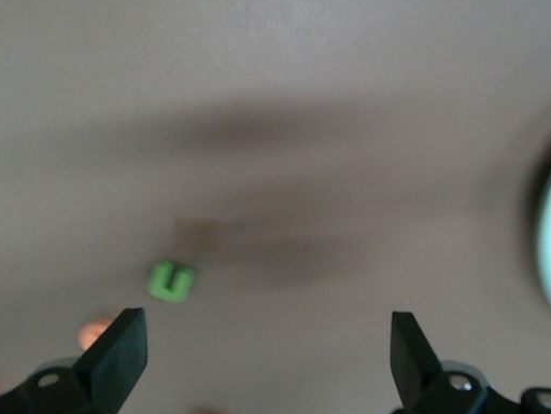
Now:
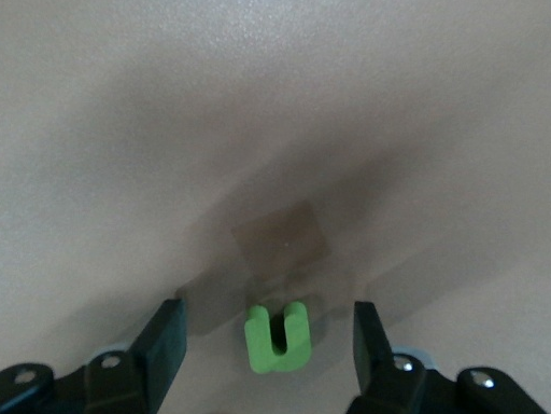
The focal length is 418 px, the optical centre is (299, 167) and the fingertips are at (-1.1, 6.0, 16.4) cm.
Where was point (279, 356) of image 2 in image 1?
[168, 292]
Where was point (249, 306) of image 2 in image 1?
[159, 258]
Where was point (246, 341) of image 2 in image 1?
[151, 276]
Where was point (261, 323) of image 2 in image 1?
[162, 268]
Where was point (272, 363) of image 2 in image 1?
[162, 294]
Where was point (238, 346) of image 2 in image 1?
[143, 276]
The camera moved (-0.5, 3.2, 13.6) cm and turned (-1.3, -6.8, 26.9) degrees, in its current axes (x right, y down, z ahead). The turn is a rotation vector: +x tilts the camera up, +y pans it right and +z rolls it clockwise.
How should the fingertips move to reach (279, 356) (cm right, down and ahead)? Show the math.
Same point in image 1: (168, 292)
Lens distortion: small
Corrected for the turn = (168, 292) rotated by (1.3, 6.8, -26.9) degrees = (286, 313)
Shift in y = 313 − 356 = -43 px
Pixels from centre = 313 − 167 = 146 px
Depth = (focal length × move down − pixels from centre × move ahead) / shift = (418 × 3.2 − 146 × 13.6) / (-43) = (1337.6 − 1985.6) / (-43) = -648 / (-43) = 15.1 cm
Right of the camera = (x − centre x) × depth / focal length = (279 − 299) × 15.1 / 418 = -0.7 cm
Down from the camera = (y − centre y) × depth / focal length = (356 − 167) × 15.1 / 418 = 6.8 cm
From the fingertips = (right, down, depth) − fingertips = (-0.7, 6.8, 15.1) − (-1.1, 6.0, 16.4) = (0.4, 0.8, -1.3) cm
Would closing now pinch that exact spot? yes
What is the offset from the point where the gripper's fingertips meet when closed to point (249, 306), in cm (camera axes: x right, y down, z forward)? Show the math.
Same point in image 1: (159, 258)
Lens distortion: small, but the point shifts too little to triangulate reliably
Depth by eye ≈ 15.6 cm
Right of the camera = (x − centre x) × depth / focal length = (249 − 299) × 15.6 / 418 = -1.9 cm
Down from the camera = (y − centre y) × depth / focal length = (306 − 167) × 15.6 / 418 = 5.2 cm
From the fingertips = (right, down, depth) − fingertips = (-1.9, 5.2, 15.6) − (-1.1, 6.0, 16.4) = (-0.8, -0.8, -0.8) cm
Would closing now pinch that exact spot? yes
